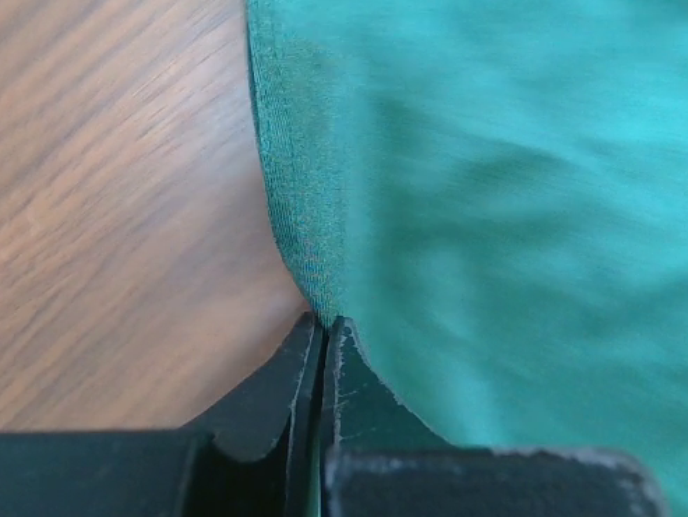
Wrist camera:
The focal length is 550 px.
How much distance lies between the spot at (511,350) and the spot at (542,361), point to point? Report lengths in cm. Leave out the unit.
1.1
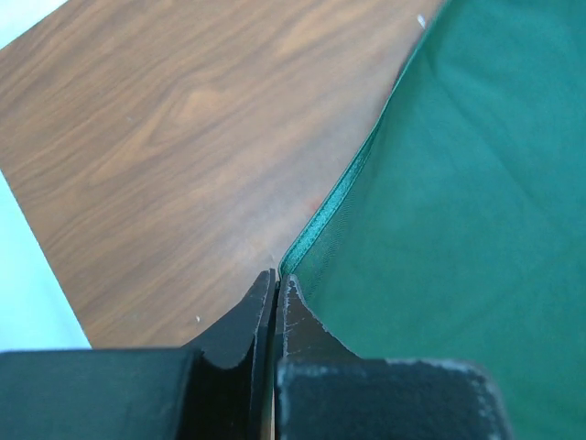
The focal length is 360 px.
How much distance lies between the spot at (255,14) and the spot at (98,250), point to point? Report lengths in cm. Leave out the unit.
25.2
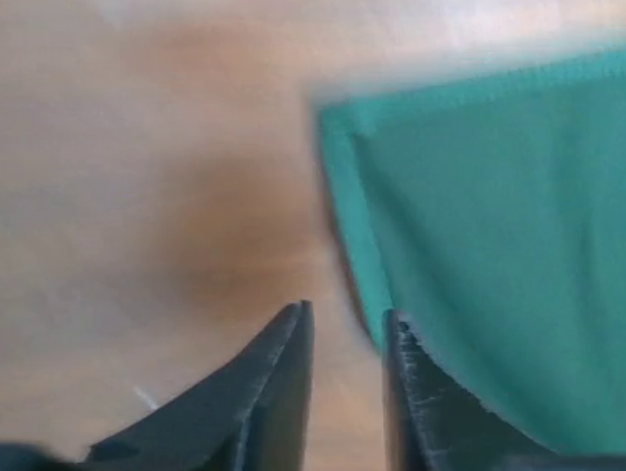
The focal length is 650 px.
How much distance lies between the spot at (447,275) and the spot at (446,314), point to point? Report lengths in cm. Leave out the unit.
1.2
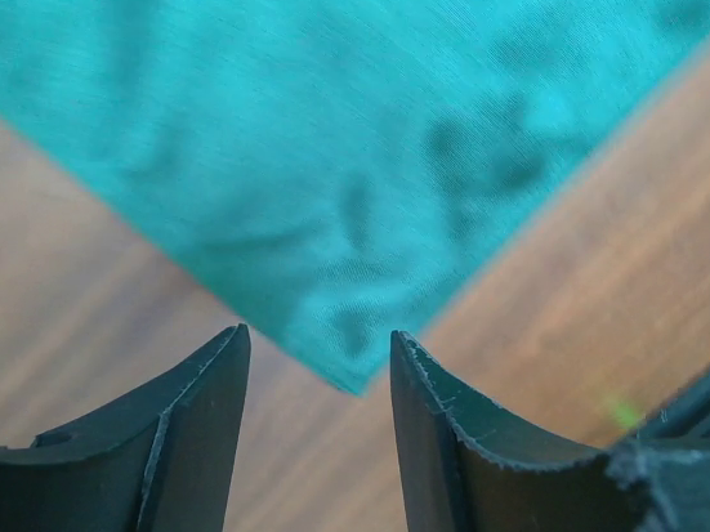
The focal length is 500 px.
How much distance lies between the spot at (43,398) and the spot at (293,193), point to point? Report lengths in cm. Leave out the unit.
13.0
